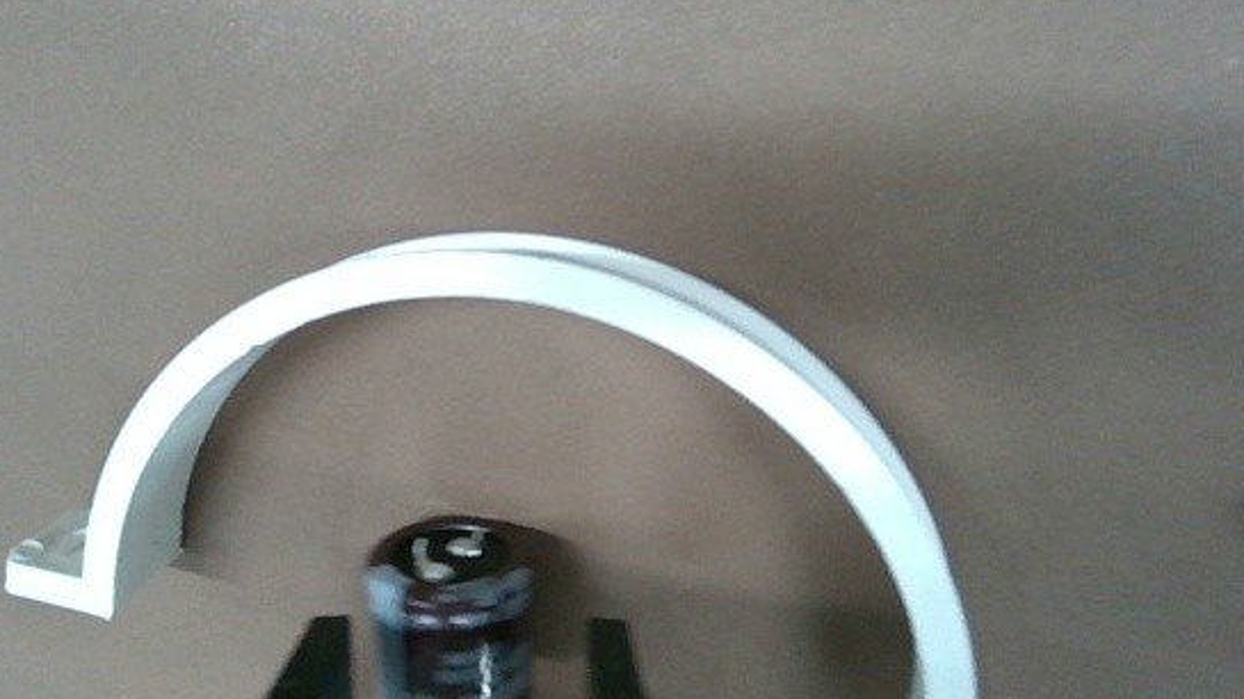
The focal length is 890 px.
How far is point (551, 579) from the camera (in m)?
0.173
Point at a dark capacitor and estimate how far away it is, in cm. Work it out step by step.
Location: (448, 697)
Edge pixels: (377, 665), (532, 665)
Size in the image = 532 - 377 = 155 px
Actual size ~ 2.7 cm
Distance from the camera = focal length * actual size / size in the image = 890 * 2.7 / 155 = 15.5 cm
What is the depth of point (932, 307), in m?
0.140
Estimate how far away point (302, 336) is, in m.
0.170
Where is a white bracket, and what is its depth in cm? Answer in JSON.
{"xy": [537, 275], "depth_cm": 13.0}
